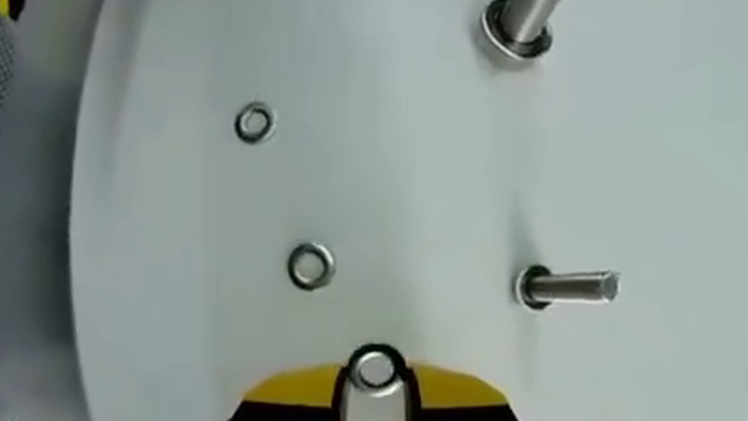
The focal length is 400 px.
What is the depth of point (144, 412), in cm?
14.5
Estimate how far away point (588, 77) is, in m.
0.177
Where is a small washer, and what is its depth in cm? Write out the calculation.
Position in the image: (311, 261)
Edge pixels: (294, 249), (328, 284)
Size in pixels = √((328 - 294)² + (284 - 249)²) = 49 px
Physical size ≈ 2.0 cm
Distance from the camera = focal length × physical size / size in pixels = 400 × 2.0 / 49 = 16.3 cm
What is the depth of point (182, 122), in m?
0.174
